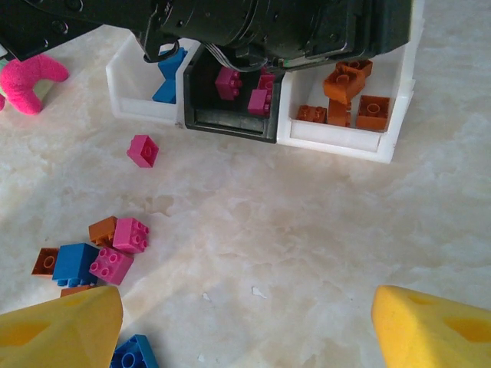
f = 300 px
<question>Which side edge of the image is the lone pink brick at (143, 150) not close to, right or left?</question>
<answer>Right</answer>
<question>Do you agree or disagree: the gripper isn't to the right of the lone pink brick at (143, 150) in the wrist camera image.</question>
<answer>Disagree</answer>
